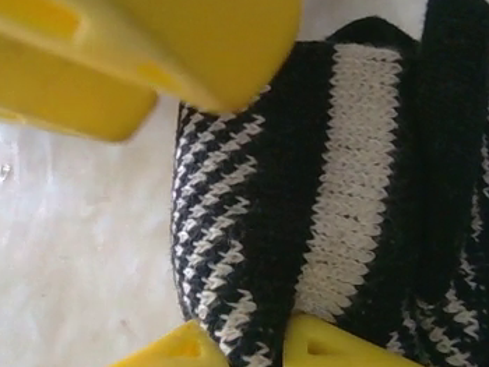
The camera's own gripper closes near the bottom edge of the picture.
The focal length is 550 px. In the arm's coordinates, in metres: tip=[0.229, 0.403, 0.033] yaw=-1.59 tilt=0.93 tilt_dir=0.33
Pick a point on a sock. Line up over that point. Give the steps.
Sock: at (475, 218)
Going straight down, the gripper lands at: (298, 359)
Error right in the image ≈ 0.041 m
Error up in the image ≈ 0.020 m
Image right, in the arm's axes = (cos(yaw), sin(yaw)) = (cos(-1.59), sin(-1.59)) = (-0.019, -1.000)
Image up, in the arm's axes = (-sin(yaw), cos(yaw)) = (1.000, -0.019)
Move = error right * image right + error up * image up = 0.041 * (-0.019, -1.000) + 0.020 * (1.000, -0.019) = (0.019, -0.041) m
Target = tip + move = (0.229, 0.403) + (0.019, -0.041) = (0.248, 0.362) m
Length of the move = sqrt(0.019^2 + (-0.041)^2) = 0.045 m
Lined up to begin with (within 0.02 m)? 0.045 >= 0.02, so no
